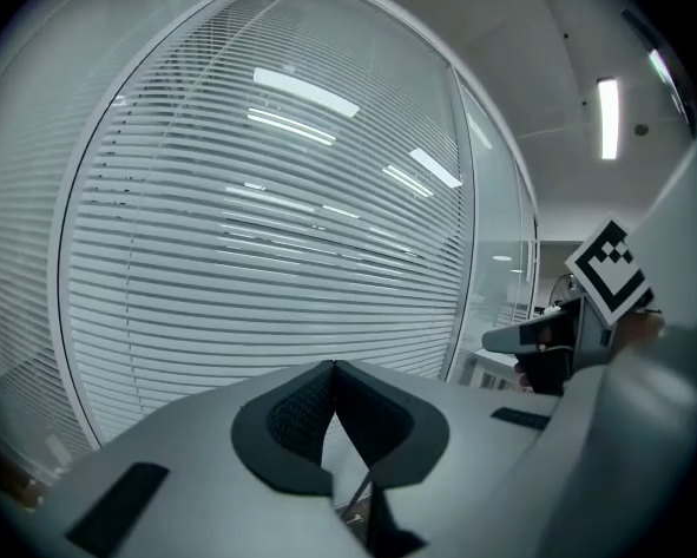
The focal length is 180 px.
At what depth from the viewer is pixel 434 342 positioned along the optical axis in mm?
518

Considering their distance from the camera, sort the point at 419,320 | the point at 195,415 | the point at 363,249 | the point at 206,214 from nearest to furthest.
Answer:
the point at 195,415 → the point at 206,214 → the point at 363,249 → the point at 419,320

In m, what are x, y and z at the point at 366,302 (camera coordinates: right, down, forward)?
(0.037, 0.049, 0.366)

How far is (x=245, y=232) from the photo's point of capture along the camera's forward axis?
0.247 m

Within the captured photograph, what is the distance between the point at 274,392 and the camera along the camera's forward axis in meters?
0.064

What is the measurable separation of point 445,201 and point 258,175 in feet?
1.651

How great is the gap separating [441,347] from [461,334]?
11.6 cm

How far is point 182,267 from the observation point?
0.202 metres

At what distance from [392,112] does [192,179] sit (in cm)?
48.7

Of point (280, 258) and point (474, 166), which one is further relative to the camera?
point (474, 166)

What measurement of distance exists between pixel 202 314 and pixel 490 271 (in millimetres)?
961

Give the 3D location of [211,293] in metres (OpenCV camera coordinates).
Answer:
(-0.208, 0.023, 0.229)

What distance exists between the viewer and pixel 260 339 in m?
0.268

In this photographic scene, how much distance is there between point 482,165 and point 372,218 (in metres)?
0.746

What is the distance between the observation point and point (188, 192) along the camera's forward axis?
0.193 m

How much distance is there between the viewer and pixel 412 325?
1.483 feet

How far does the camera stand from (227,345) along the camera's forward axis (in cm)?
24.2

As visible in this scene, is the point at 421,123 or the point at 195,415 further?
the point at 421,123

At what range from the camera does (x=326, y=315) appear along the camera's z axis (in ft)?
1.060

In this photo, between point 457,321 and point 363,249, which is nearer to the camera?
point 363,249

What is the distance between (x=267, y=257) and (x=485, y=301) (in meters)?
0.837

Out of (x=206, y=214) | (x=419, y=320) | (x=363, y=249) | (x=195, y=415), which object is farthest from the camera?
(x=419, y=320)

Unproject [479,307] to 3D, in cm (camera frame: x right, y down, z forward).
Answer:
(53.7, 11.8, 64.3)
